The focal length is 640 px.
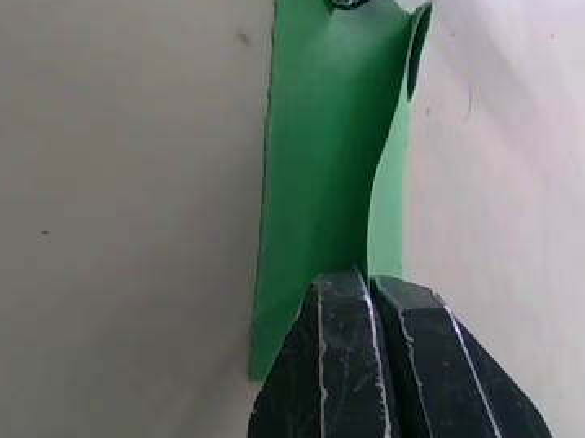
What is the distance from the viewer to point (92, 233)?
93 millimetres

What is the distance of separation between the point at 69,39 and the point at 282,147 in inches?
1.74

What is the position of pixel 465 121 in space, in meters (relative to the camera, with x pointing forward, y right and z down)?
(0.191, 0.052, -0.030)

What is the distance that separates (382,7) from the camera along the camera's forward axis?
16.3 centimetres

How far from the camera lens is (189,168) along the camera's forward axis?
0.11 m

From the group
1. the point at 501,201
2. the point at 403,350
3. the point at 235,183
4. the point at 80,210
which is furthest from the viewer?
the point at 501,201

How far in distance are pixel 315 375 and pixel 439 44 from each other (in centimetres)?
14.6

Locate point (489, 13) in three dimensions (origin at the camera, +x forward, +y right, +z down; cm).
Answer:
(23.9, 7.5, -7.8)

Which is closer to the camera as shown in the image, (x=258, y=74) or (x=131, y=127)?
(x=131, y=127)

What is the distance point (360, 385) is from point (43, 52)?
0.07 m

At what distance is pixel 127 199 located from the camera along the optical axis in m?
0.10

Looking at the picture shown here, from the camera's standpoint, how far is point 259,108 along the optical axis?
125 mm

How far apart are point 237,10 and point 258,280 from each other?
5.4 cm

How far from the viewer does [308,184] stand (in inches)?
4.89

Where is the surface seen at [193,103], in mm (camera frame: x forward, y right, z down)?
(112, -17, -20)

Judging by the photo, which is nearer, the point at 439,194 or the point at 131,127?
the point at 131,127

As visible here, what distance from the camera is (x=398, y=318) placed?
0.08 meters

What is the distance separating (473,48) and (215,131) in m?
0.13

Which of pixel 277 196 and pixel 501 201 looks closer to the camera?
pixel 277 196

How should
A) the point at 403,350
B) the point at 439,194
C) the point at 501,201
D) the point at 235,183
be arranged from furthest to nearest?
the point at 501,201, the point at 439,194, the point at 235,183, the point at 403,350

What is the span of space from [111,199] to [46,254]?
0.043ft

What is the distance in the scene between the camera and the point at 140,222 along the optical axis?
9.9 centimetres

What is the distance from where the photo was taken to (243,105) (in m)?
0.12
